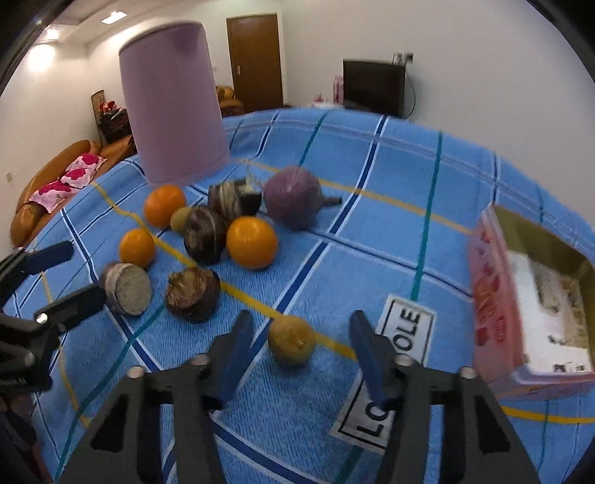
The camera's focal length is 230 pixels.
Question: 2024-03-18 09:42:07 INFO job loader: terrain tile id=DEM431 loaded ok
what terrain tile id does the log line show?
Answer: the terrain tile id is DEM431.

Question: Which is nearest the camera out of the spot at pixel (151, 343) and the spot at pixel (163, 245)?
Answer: The spot at pixel (151, 343)

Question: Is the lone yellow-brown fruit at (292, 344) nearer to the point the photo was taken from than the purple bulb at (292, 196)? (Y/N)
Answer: Y

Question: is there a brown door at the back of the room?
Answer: yes, there's a brown door in the back wall.

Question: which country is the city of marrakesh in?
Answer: morocco

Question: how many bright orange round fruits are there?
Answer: three

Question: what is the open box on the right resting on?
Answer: the blue tablecloth

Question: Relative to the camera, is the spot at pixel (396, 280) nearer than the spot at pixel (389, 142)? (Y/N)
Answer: Y

